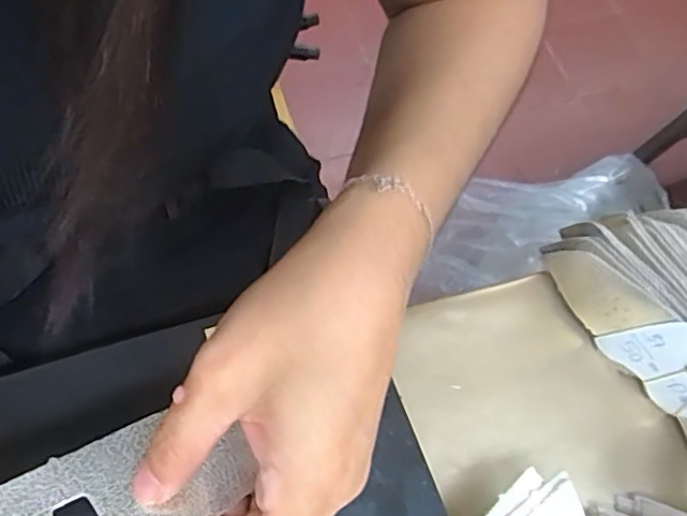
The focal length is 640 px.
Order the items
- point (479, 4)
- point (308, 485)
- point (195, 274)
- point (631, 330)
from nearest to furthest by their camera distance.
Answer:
point (308, 485)
point (479, 4)
point (631, 330)
point (195, 274)

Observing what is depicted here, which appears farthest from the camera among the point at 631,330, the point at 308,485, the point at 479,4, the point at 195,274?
the point at 195,274

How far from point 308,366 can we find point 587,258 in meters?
0.231

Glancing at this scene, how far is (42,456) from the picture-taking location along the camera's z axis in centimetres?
31.5

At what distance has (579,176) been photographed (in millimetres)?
1101

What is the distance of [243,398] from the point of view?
18.9 centimetres

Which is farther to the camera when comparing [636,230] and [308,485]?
[636,230]

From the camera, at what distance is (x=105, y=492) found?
0.212 metres

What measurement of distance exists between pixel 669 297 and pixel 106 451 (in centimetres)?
27.7

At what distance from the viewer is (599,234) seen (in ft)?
1.202

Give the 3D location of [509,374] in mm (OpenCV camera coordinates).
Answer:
(90, 66, 365)

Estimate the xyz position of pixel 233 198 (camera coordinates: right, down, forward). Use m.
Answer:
(-0.070, -0.035, 0.402)

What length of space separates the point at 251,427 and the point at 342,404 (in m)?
0.031

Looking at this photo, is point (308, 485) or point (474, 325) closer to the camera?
point (308, 485)

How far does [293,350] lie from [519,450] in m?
0.207

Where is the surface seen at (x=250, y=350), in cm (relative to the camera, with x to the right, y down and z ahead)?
(-2.8, 2.8, 18.8)

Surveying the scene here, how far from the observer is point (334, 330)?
0.189 metres

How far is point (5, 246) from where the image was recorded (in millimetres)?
339

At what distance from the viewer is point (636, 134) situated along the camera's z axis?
1.466m

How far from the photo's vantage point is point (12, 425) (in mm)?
315

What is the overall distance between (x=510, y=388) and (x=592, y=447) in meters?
0.051

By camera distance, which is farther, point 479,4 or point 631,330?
point 631,330
